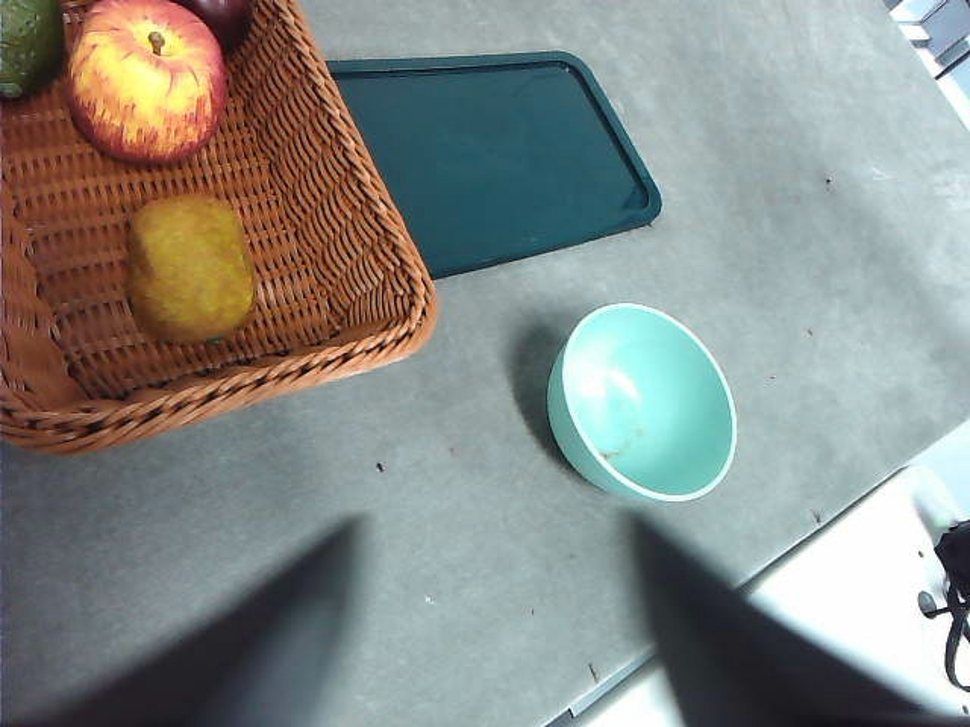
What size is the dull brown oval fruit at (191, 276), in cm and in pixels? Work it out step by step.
Real span: about 6.8 cm
Edge pixels: (191, 194), (191, 343)
Apparent span = 343 - 194 = 149 px
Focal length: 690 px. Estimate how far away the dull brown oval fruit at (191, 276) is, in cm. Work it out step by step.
Distance from the camera = focal length * real span / apparent span = 690 * 6.8 / 149 = 31.5 cm
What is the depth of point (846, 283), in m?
0.62
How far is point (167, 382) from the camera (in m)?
0.32
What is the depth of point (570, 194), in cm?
50.6
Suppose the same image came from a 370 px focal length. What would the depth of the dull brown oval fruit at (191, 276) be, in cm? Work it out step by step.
Distance from the camera = focal length * real span / apparent span = 370 * 6.8 / 149 = 16.9 cm
